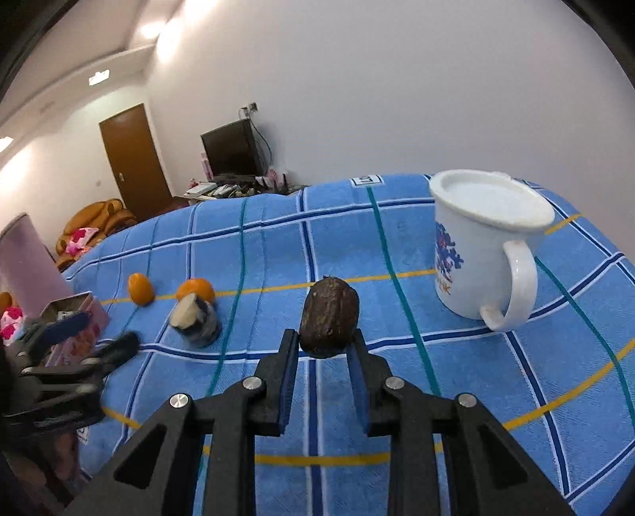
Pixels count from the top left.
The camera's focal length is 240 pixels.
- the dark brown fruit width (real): 1 in
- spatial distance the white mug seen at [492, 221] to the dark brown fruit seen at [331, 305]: 4 in
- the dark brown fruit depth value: 4 in
